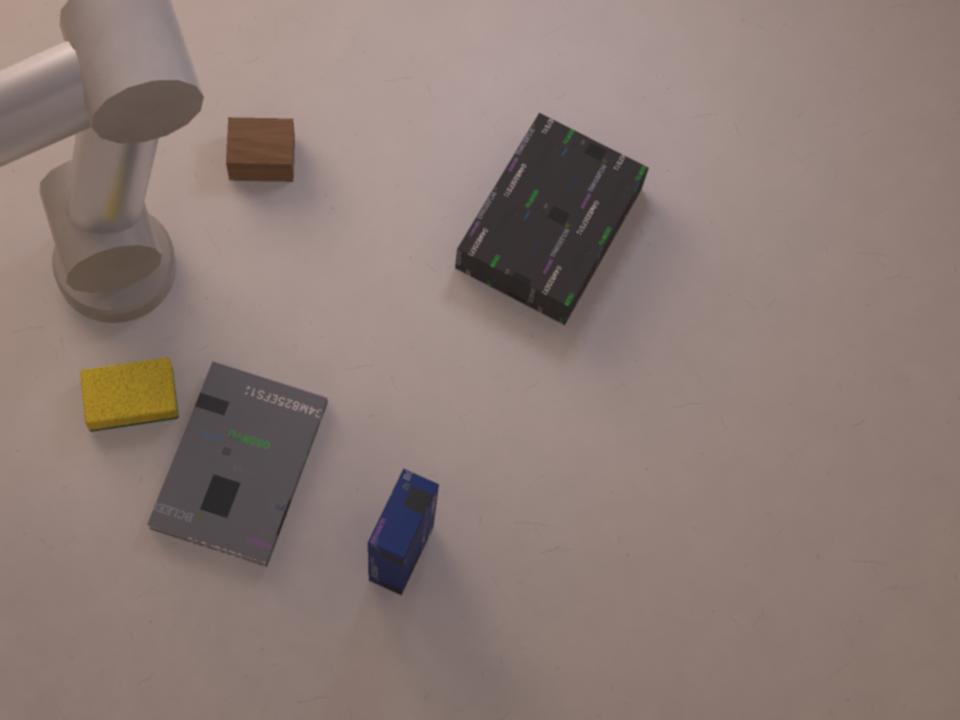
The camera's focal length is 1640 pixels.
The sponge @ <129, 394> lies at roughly 1.88 m from the camera.
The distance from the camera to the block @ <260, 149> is 1.98 m.
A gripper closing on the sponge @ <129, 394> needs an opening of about 0.07 m.
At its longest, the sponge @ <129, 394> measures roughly 0.10 m.
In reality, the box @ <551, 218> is 0.15 m wide.
